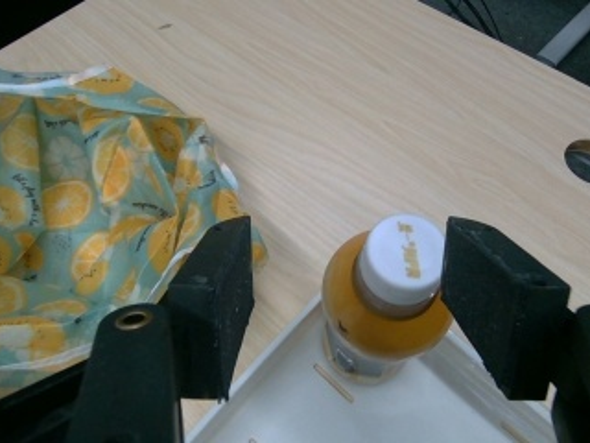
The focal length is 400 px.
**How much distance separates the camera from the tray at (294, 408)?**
10.6 inches

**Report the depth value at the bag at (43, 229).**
12.9 inches

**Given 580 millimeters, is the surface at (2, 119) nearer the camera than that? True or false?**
true

